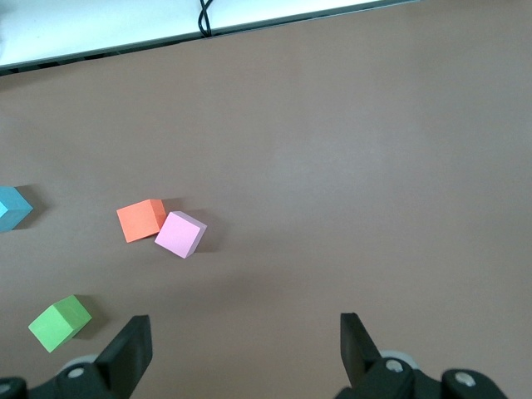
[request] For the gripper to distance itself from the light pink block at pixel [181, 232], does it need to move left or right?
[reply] right
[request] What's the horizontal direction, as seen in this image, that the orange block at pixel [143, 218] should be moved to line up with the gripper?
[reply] right
